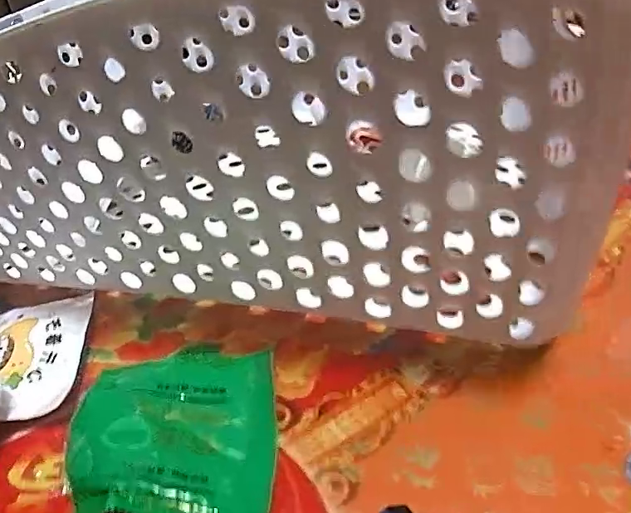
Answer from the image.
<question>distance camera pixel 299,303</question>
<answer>approximately 16.9 centimetres</answer>
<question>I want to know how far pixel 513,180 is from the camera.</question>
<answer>approximately 11.6 centimetres</answer>
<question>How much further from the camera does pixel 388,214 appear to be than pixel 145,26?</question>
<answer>approximately 2.7 centimetres</answer>
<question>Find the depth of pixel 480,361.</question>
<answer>approximately 16.8 centimetres</answer>
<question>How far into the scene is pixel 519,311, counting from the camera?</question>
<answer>approximately 14.4 centimetres</answer>
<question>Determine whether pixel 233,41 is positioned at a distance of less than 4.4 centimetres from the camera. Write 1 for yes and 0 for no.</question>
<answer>0</answer>
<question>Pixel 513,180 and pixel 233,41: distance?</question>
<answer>approximately 7.0 centimetres</answer>
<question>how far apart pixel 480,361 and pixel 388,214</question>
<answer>approximately 6.9 centimetres</answer>
